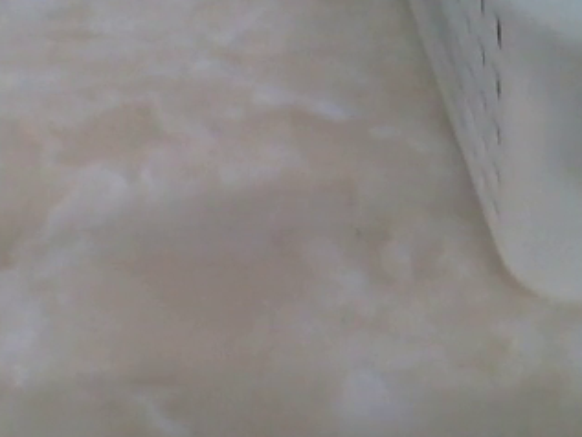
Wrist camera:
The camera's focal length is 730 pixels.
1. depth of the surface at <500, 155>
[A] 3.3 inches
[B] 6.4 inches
B
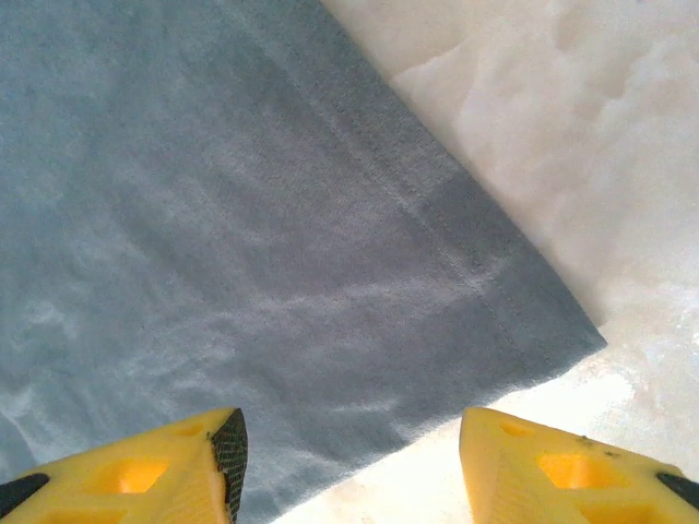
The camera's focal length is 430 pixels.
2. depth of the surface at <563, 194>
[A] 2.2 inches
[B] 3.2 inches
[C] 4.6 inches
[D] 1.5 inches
C
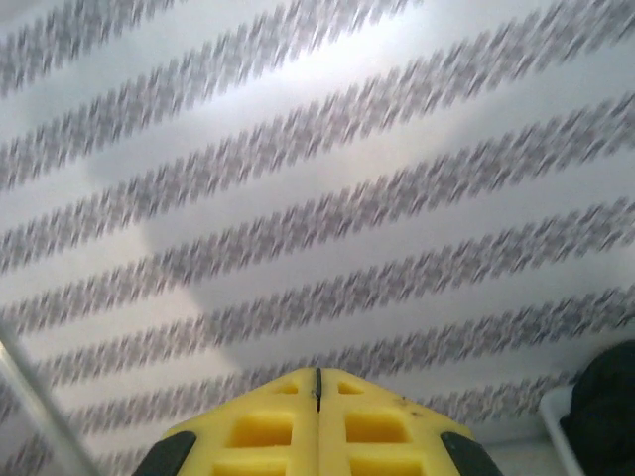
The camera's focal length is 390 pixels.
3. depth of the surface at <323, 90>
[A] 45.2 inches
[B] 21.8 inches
B
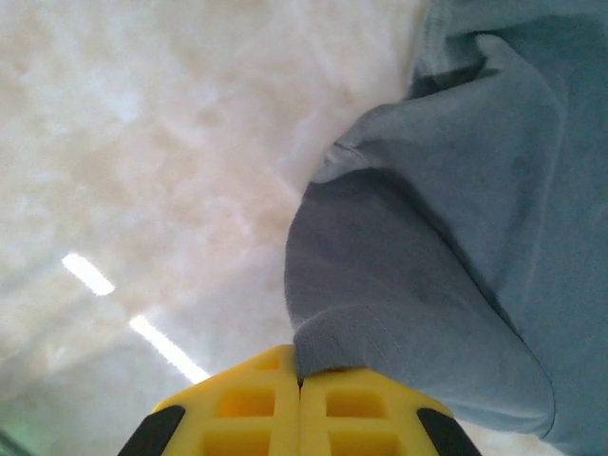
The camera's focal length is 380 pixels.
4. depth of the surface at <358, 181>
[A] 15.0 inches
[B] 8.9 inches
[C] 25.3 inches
B
